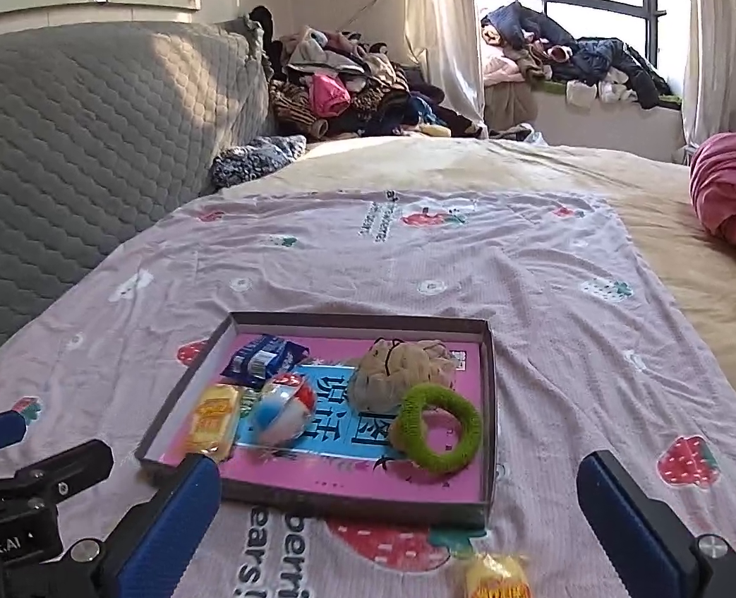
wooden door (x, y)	Not in this picture.
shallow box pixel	x=322, y=494
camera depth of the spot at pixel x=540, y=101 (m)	2.4
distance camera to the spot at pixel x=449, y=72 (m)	2.2
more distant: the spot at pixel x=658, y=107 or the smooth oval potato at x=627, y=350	No smooth oval potato visible.
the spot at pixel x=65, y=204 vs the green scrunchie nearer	green scrunchie
